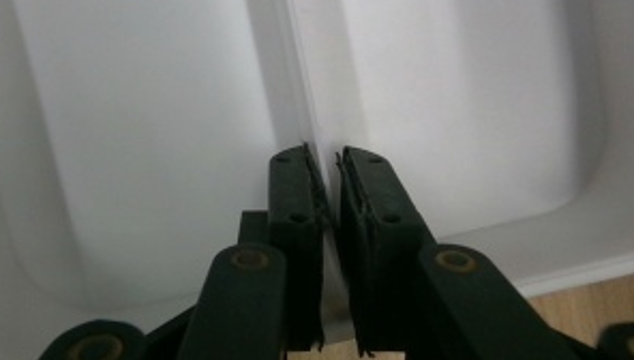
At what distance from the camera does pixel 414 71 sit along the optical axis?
0.321 ft

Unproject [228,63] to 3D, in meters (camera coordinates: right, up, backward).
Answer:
(-0.018, 0.024, -0.094)

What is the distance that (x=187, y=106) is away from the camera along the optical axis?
0.309ft

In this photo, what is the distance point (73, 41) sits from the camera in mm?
90

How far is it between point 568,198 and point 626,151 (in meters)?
0.016

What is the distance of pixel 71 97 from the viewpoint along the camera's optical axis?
0.091m

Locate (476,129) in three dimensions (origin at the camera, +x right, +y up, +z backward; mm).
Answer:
(34, 11, -102)

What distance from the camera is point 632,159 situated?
10.6cm

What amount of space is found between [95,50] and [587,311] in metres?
0.120

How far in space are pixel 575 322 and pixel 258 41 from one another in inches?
3.66

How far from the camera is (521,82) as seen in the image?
10.2cm

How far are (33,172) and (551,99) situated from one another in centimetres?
11.2

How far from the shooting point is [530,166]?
0.105 meters

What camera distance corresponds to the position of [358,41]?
96 millimetres

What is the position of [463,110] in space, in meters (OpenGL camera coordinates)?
(0.031, 0.015, -0.101)

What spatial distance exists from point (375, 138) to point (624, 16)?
0.060m

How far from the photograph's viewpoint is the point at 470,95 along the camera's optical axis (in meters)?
0.101
